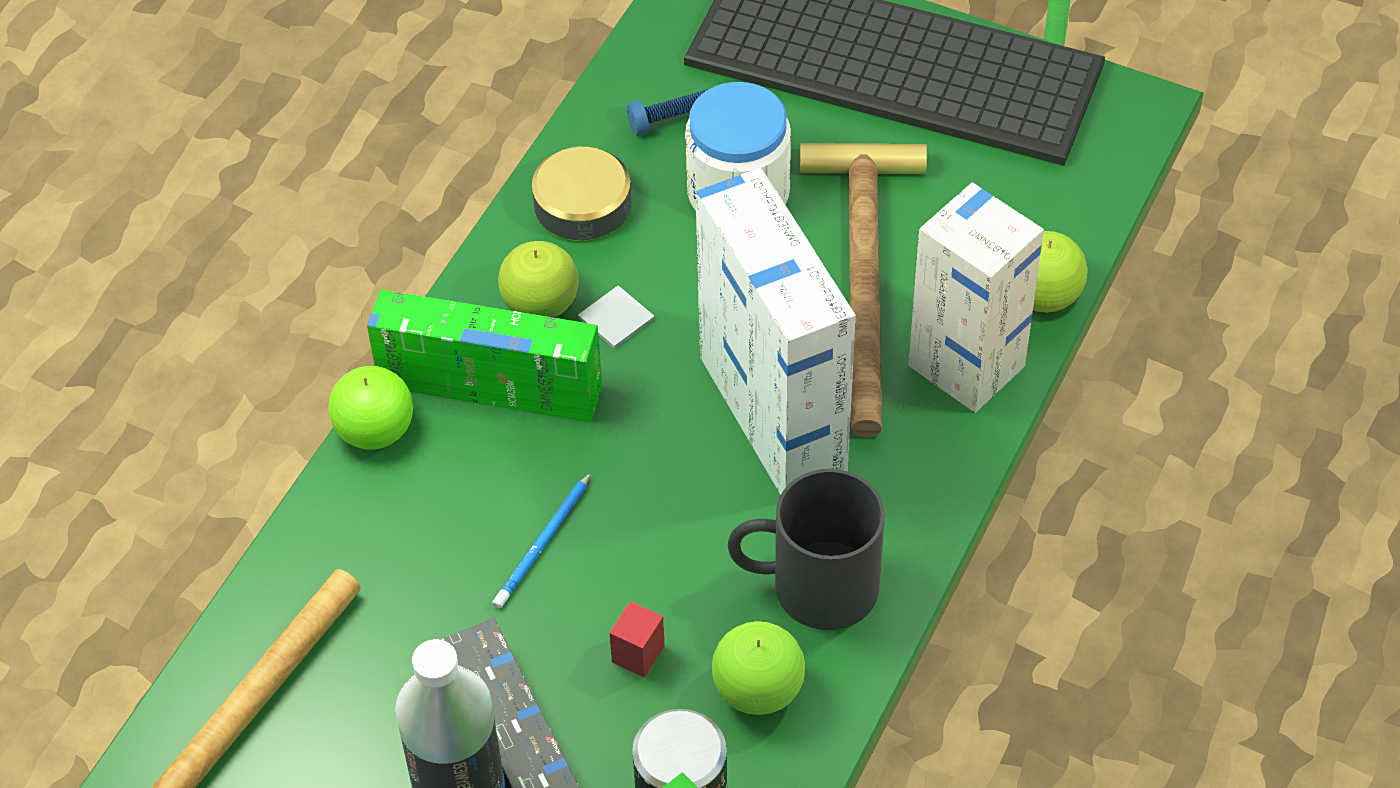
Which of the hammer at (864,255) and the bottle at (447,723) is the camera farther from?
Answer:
The hammer
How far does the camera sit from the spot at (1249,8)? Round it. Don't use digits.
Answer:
Three hundred fifty-six centimetres
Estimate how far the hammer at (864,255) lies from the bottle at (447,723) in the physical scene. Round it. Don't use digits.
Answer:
Sixty-three centimetres
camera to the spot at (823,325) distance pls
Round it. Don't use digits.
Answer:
One hundred ninety-four centimetres
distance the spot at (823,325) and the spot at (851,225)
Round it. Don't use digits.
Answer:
Thirty-three centimetres
